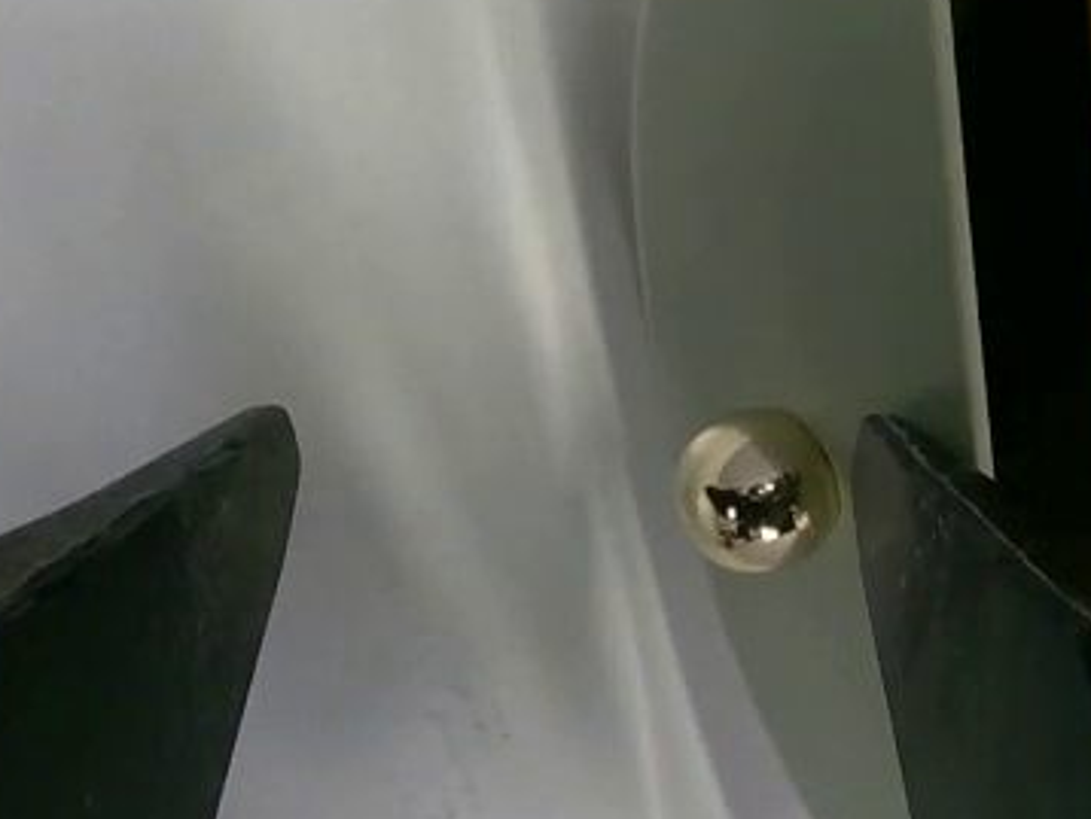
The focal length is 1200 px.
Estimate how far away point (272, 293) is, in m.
0.187
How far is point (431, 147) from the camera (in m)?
0.195
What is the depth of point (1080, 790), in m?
0.077
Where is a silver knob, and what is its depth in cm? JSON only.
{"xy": [760, 500], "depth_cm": 15.0}
